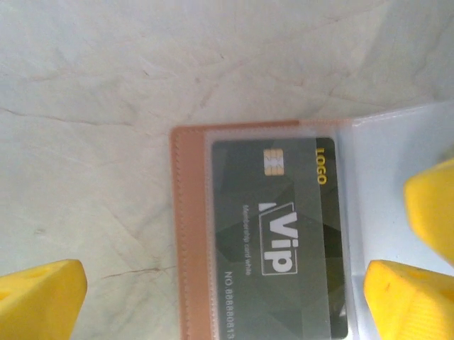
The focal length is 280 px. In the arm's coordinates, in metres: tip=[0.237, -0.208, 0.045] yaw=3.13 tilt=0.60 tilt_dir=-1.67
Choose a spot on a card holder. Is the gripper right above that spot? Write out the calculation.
Card holder: at (186, 234)
Where the gripper would land: (221, 261)
Gap right in the image ≈ -0.015 m
Gap up in the image ≈ 0.011 m
Image right, in the arm's axes = (cos(yaw), sin(yaw)) = (cos(3.13), sin(3.13)) = (-1.000, 0.012)
Image up, in the arm's axes = (-sin(yaw), cos(yaw)) = (-0.012, -1.000)
Move = gap right · image right + gap up · image up = -0.015 · (-1.000, 0.012) + 0.011 · (-0.012, -1.000) = (0.015, -0.011) m
Goal = tip + move = (0.237, -0.208) + (0.015, -0.011) = (0.252, -0.219) m
Length of the move = √(0.015² + (-0.011)²) = 0.019 m
Lined up (within 0.02 m)? 0.019 < 0.02, so yes
